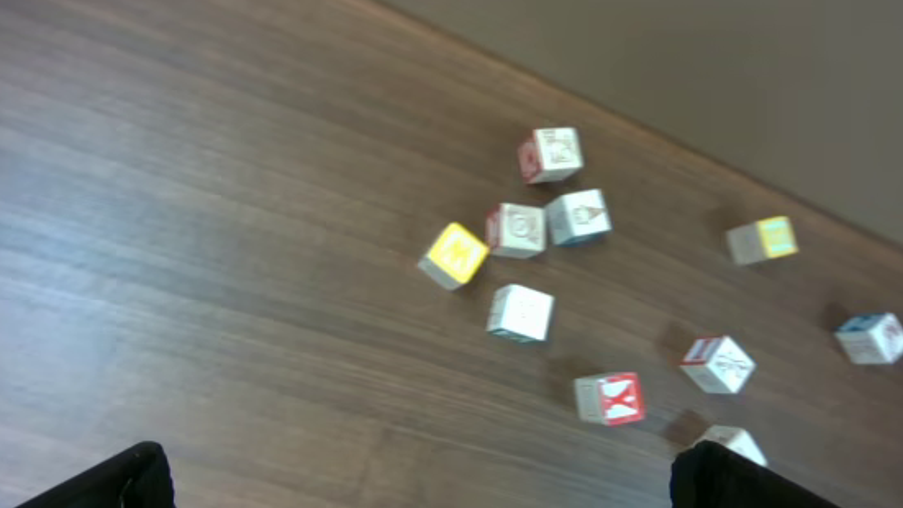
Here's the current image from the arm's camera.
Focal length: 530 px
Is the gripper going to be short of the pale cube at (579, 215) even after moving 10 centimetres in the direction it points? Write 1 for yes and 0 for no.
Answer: 1
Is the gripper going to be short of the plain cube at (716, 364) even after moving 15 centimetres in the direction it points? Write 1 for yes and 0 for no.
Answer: 1
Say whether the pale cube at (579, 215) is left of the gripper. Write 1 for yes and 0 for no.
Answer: 0
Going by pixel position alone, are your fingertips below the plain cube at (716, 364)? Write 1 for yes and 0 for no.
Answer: 1
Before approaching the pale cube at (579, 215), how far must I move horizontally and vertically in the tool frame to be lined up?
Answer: Right: 4.0 inches, down: 1.9 inches
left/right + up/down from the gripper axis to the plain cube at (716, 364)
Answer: Right: 7.9 inches, down: 5.6 inches
